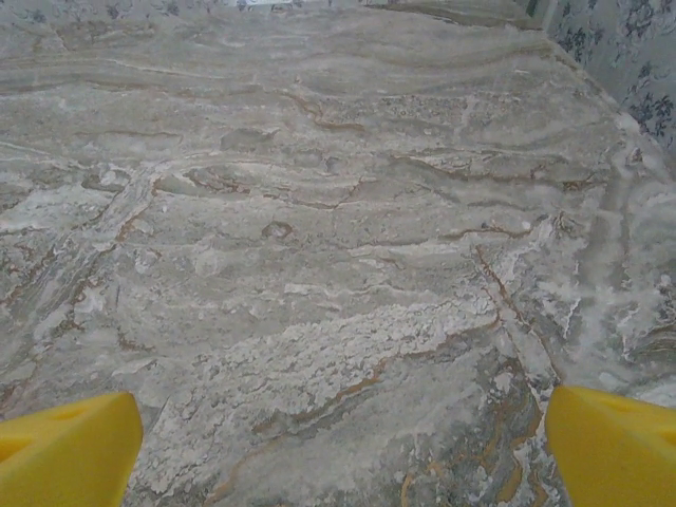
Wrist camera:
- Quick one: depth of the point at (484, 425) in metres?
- Around 0.147 meters
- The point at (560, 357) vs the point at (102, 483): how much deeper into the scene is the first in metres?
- Around 0.082 meters
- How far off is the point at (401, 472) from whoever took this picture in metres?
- Around 0.137 meters
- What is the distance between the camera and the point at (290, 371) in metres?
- Around 0.159 meters
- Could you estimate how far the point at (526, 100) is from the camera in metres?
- Around 0.278 meters
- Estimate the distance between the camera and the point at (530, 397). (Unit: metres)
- Around 0.153 meters
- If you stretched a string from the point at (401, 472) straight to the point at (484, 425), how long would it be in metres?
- Around 0.034 meters
